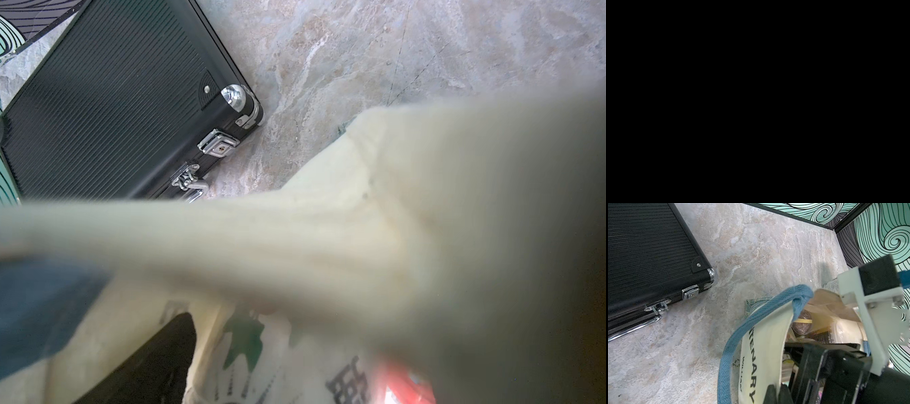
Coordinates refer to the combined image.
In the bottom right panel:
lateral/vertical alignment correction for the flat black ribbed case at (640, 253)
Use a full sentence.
The in-plane displacement between the gripper axis and the flat black ribbed case at (640, 253) amounts to 205 millimetres to the left and 73 millimetres up.
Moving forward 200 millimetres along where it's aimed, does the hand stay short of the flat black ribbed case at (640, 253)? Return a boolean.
False
